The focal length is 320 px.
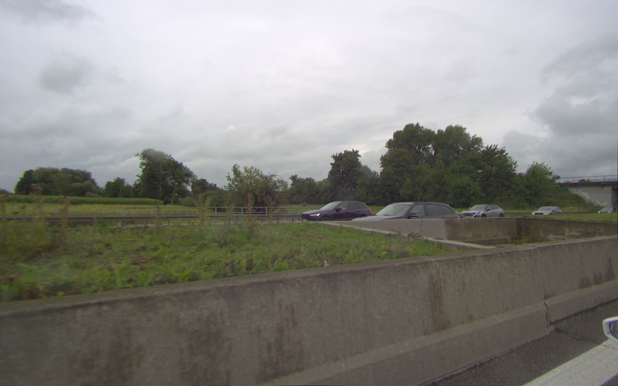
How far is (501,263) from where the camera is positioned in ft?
11.3

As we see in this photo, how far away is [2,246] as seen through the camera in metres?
3.06

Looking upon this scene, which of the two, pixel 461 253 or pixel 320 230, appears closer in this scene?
pixel 461 253

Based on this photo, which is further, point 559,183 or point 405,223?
point 559,183

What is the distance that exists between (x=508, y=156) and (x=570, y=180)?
13.4 metres

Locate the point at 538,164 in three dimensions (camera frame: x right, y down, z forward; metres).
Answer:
(51.13, -6.75, 71.18)

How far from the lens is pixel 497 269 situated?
3396 millimetres

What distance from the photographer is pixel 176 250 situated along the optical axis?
329cm

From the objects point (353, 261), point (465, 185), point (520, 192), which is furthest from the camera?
point (465, 185)

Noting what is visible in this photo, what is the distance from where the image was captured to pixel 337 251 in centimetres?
339

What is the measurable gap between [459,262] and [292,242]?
74.8 inches

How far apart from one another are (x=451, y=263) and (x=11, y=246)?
420cm

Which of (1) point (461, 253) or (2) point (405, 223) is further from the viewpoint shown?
(2) point (405, 223)

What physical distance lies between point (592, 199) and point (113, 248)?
288 ft

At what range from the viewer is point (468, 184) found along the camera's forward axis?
7277 cm

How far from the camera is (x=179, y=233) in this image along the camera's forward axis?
4261mm

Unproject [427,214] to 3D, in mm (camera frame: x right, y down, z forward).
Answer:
(3965, 641, 10837)

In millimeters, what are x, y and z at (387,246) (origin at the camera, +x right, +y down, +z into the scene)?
(889, 569, 3686)

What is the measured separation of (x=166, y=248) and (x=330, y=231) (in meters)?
2.85

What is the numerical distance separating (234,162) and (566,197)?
66.8 metres

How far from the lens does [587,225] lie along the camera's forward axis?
933cm

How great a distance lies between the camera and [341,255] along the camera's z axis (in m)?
3.19

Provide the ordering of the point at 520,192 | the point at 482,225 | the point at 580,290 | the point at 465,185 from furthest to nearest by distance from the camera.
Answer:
the point at 465,185
the point at 520,192
the point at 482,225
the point at 580,290
